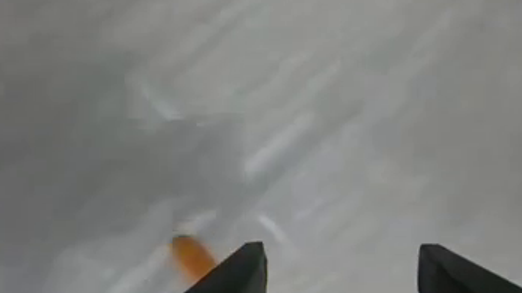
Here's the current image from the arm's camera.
Where is the orange carrot stick at (x=197, y=260) left-right relative to the gripper fingers, and how far (centimeters)? 4.3 centimeters to the left
How far forward is the orange carrot stick at (x=197, y=260), measured from the fingertips along where the gripper points (centimeters)? 4.5 centimeters
